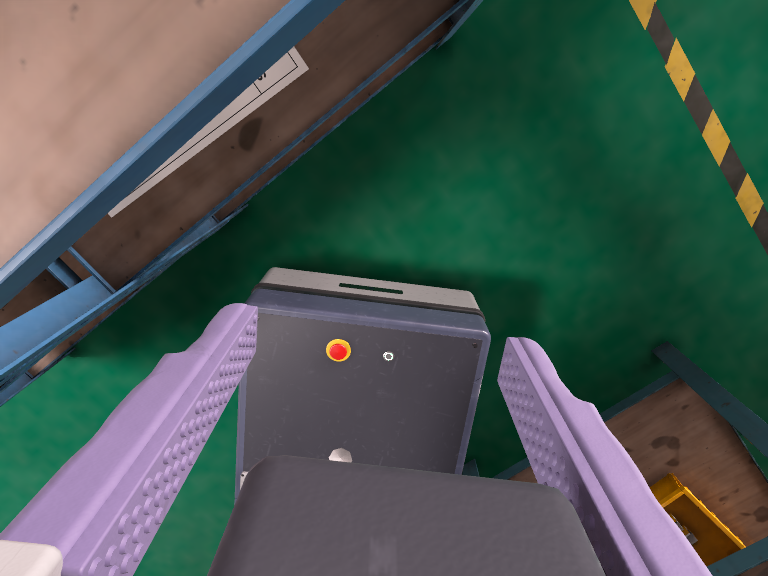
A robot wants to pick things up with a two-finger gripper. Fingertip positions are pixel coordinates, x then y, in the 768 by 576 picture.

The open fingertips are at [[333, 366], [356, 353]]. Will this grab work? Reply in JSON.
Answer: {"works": false, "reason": "slips"}

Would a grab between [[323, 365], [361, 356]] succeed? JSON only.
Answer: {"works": false, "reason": "slips"}

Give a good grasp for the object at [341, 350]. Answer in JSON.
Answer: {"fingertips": [[323, 347], [353, 353]]}

